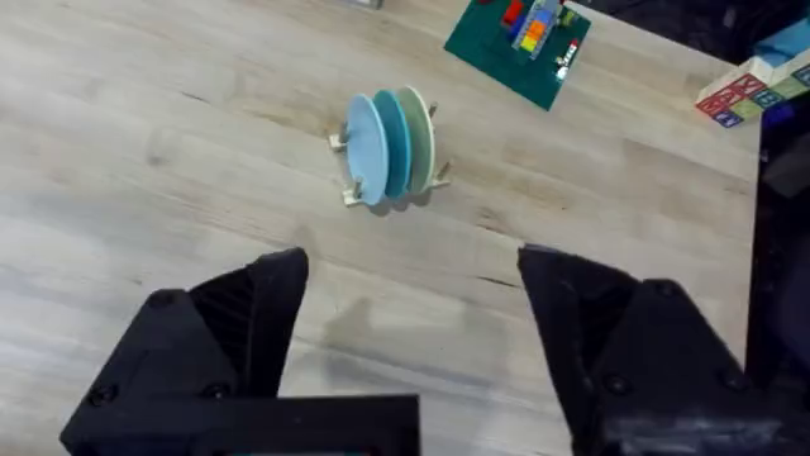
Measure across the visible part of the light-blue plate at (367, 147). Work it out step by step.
Physical size ≈ 11.0 cm
Opposite edges: (367, 96), (367, 204)
Apparent size = 204 − 96 = 108 px
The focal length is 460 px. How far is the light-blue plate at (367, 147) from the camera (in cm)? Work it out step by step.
Distance from the camera = focal length × physical size ÷ apparent size = 460 × 11.0 ÷ 108 = 46.9 cm
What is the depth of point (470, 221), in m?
0.556
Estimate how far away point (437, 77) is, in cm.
59.0
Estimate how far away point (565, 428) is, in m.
0.526
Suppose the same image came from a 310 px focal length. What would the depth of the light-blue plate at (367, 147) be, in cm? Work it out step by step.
Distance from the camera = focal length × physical size ÷ apparent size = 310 × 11.0 ÷ 108 = 31.6 cm
